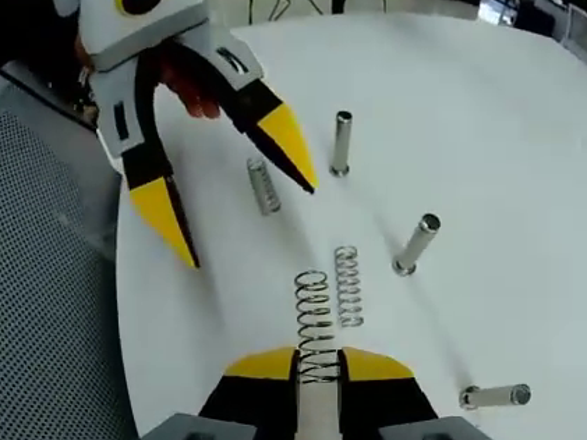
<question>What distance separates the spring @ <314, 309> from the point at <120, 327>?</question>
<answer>My estimate is 142 millimeters.</answer>
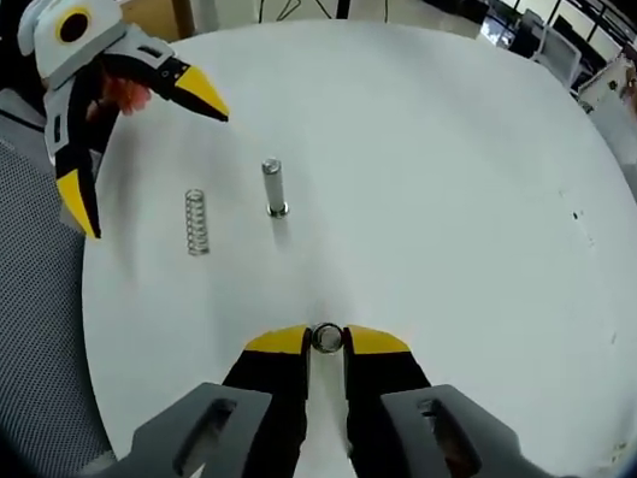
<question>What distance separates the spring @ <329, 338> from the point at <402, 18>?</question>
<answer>My estimate is 3537 millimeters.</answer>
